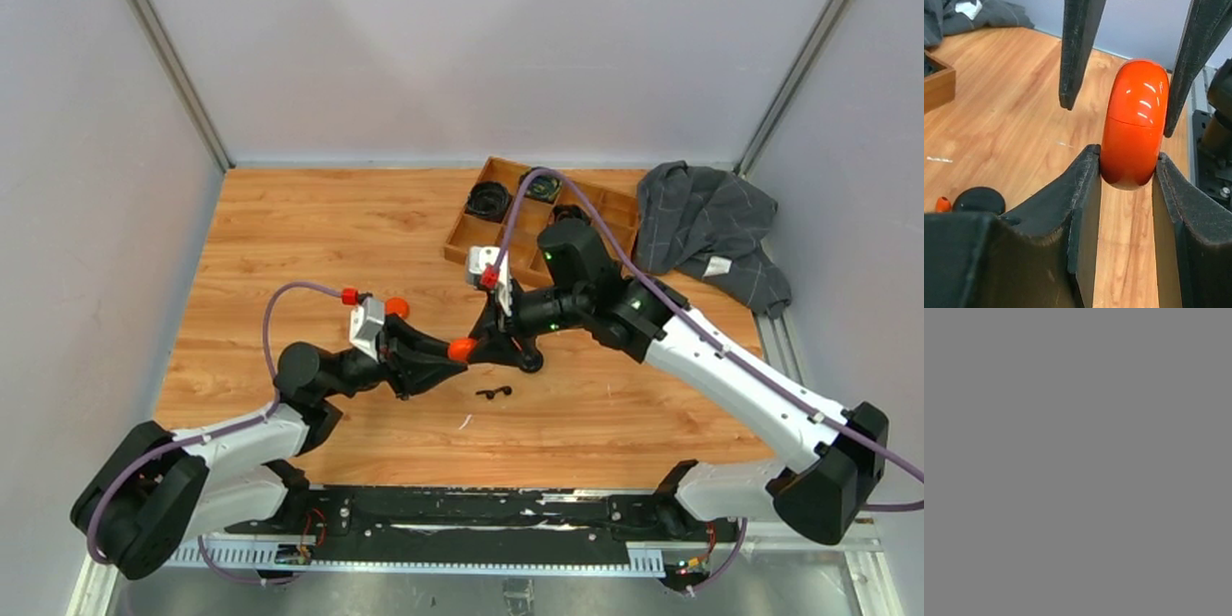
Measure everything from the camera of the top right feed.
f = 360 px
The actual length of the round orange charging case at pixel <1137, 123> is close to 4.5cm.
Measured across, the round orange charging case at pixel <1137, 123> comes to 1.9cm.
